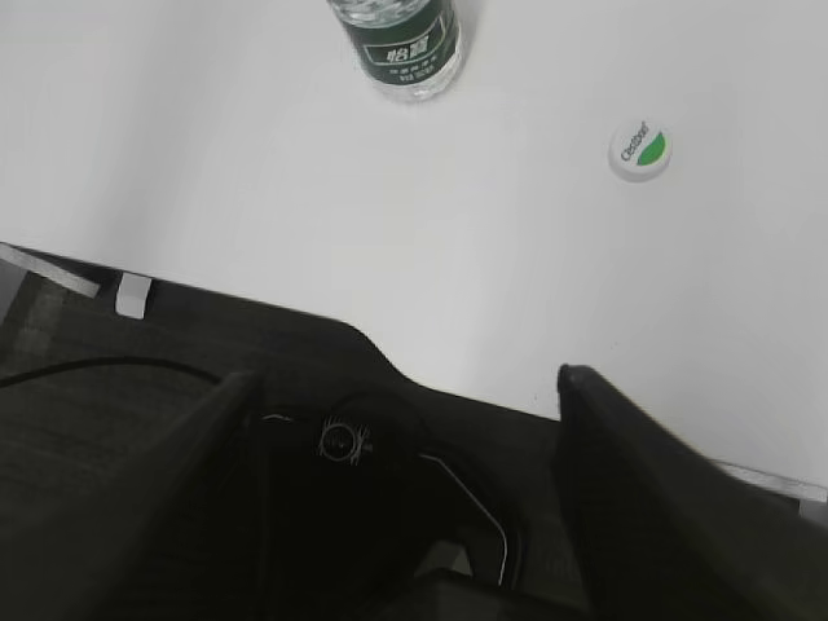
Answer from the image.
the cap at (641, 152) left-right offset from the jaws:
right by 12.1 cm
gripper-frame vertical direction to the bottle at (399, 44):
up
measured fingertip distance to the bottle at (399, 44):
23.7 cm
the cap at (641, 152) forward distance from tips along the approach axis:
21.9 cm
